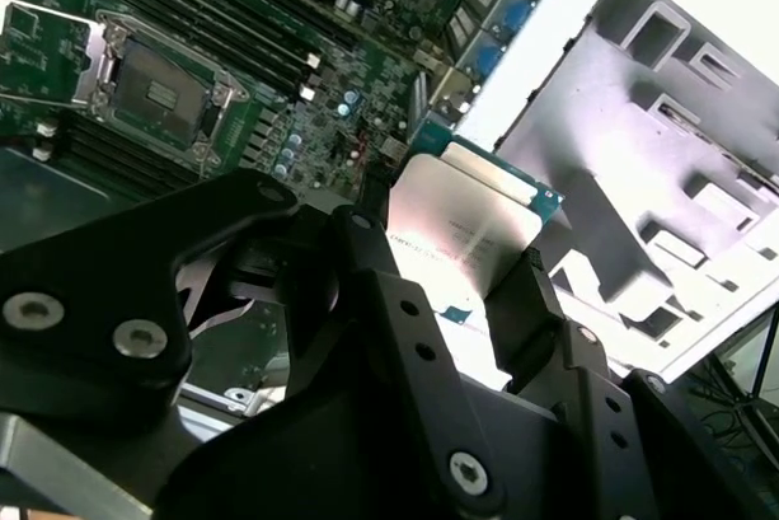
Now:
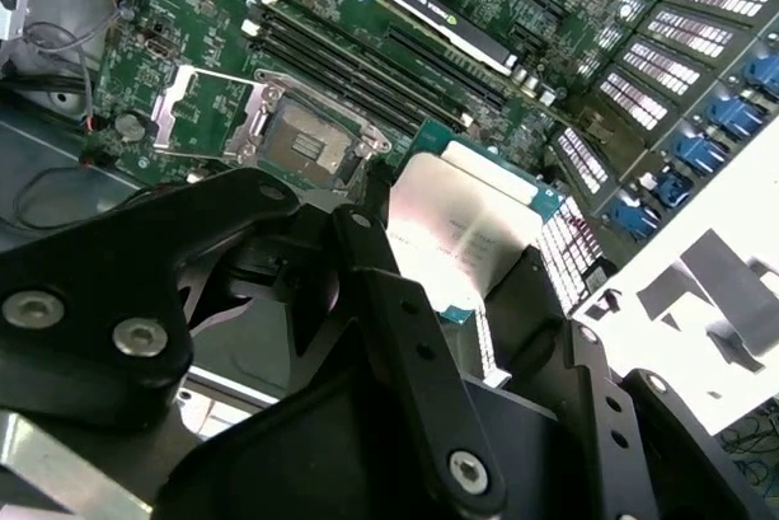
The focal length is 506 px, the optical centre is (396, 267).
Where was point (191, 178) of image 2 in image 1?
[40, 128]
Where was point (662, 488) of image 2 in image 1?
on the gripper
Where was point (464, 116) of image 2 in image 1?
[310, 56]
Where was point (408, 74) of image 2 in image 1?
[253, 14]
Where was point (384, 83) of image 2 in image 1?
[230, 24]
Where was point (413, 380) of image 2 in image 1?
on the gripper
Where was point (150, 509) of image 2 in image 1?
on the gripper
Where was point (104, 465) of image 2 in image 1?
on the gripper
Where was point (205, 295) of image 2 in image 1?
on the gripper
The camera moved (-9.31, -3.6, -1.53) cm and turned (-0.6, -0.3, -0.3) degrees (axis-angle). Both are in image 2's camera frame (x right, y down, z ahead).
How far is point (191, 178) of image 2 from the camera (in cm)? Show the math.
In image 1: (40, 128)
Lens distortion: small
Without the rotation = (40, 128) rotated by (0.6, 0.3, 0.3) degrees = (44, 121)
Parallax in x = 44 - 191 = -147 px
Pixels from centre = 44 - 396 = -352 px
Depth = (focal length * move right - pixels from centre * move ahead) / parallax = (506 * (-9.31) - (-352) * (-1.53)) / (-147) = (-4710.86 - 538.56) / (-147) = -5249.42 / (-147) = 35.7 cm
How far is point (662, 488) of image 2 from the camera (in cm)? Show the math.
In image 1: it moves with the camera, so can't triangulate
Depth by eye ~ 10.0 cm
